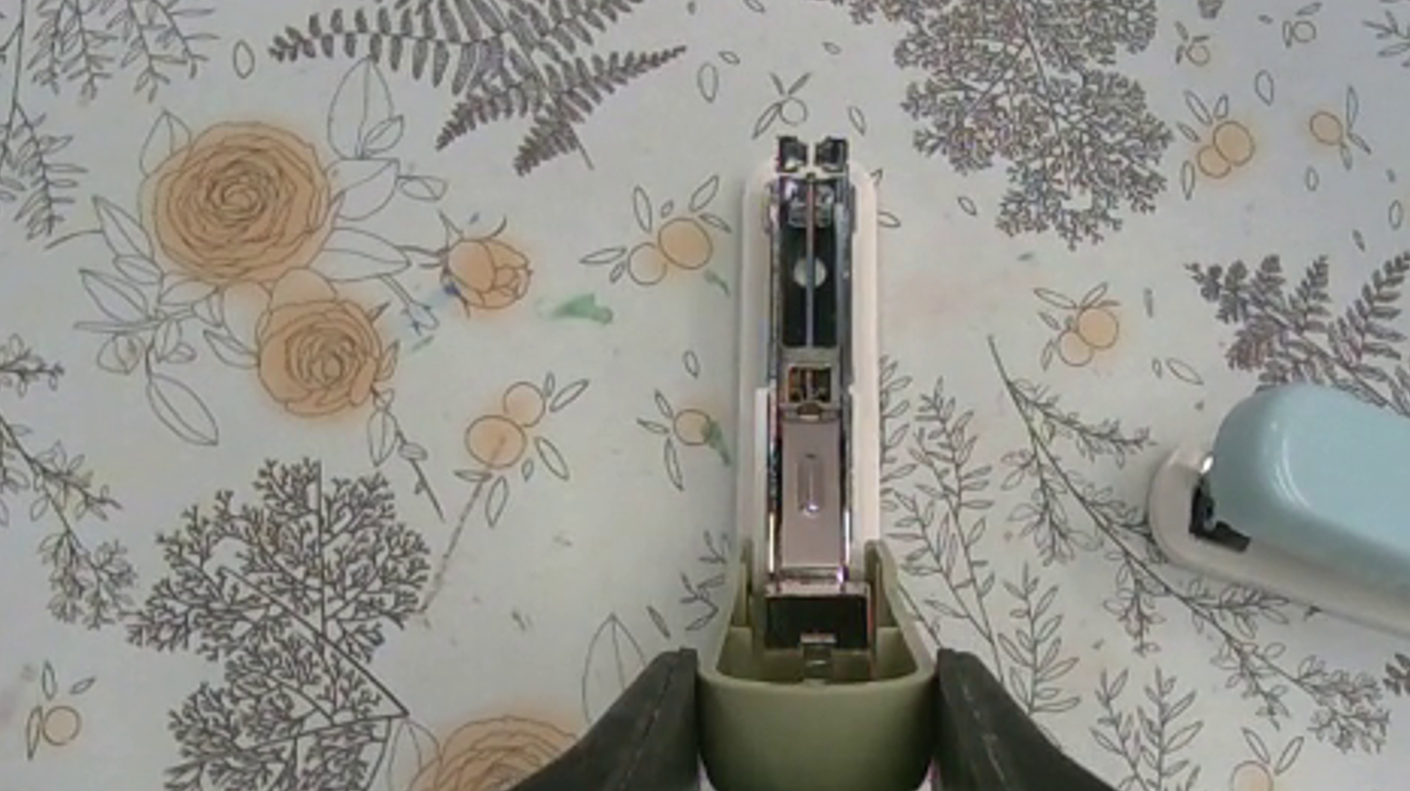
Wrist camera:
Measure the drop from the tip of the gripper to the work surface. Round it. roughly 10 cm
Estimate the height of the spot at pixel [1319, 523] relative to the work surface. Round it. roughly 5 cm
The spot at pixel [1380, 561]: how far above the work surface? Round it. roughly 4 cm
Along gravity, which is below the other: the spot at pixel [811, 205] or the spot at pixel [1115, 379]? the spot at pixel [1115, 379]
